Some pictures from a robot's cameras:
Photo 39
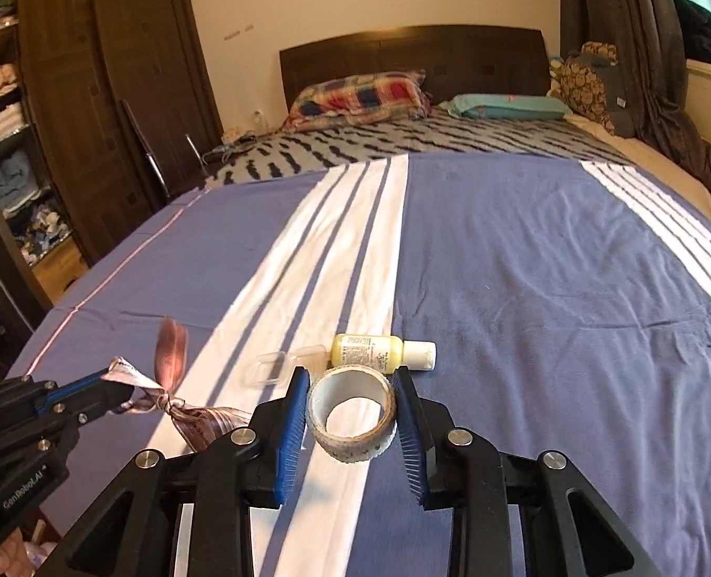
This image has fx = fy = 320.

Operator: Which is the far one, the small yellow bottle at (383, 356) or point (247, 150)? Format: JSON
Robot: {"answer": "point (247, 150)"}
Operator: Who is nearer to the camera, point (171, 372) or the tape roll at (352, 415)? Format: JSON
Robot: {"answer": "point (171, 372)"}
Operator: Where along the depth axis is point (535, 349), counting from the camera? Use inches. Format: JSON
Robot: {"answer_in": 9.6}
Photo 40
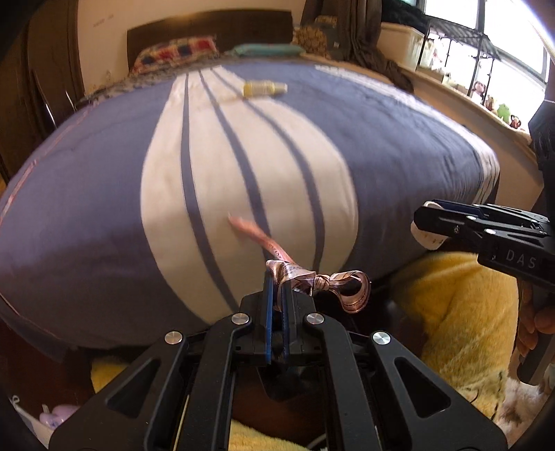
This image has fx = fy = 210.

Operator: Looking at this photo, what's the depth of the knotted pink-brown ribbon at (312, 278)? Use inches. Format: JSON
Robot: {"answer_in": 5.3}
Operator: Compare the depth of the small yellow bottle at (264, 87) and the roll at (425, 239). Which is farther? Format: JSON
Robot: {"answer": "small yellow bottle"}
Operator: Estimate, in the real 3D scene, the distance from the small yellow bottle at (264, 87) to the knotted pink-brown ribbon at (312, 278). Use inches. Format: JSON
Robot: {"answer_in": 14.1}
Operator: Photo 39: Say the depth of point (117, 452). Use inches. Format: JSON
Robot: {"answer_in": 8.7}
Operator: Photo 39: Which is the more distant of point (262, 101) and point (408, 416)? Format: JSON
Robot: {"answer": "point (262, 101)"}
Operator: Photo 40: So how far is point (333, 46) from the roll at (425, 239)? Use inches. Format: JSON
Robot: {"answer_in": 71.6}
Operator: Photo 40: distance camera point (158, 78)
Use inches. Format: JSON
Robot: {"answer_in": 31.5}
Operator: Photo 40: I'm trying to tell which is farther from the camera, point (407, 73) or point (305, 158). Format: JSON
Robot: {"answer": "point (407, 73)"}
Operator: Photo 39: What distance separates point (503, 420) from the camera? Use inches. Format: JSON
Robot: {"answer_in": 7.9}
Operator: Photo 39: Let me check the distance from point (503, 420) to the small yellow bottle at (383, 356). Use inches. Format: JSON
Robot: {"answer_in": 4.2}
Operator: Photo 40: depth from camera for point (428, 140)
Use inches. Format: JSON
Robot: {"answer_in": 11.3}
